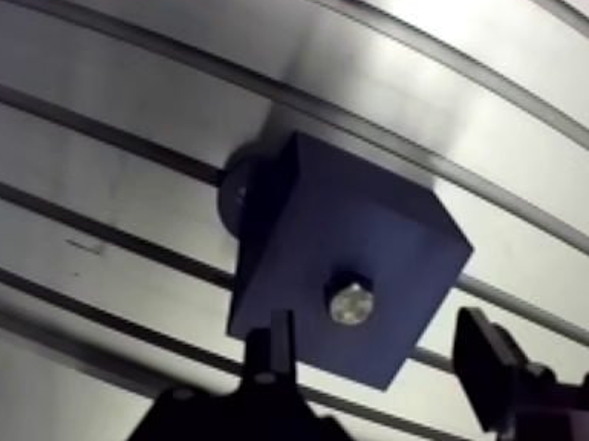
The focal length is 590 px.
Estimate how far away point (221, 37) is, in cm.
25.0
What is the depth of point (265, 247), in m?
0.219
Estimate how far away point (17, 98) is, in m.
0.267
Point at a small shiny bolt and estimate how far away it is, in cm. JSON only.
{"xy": [351, 303], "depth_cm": 22.1}
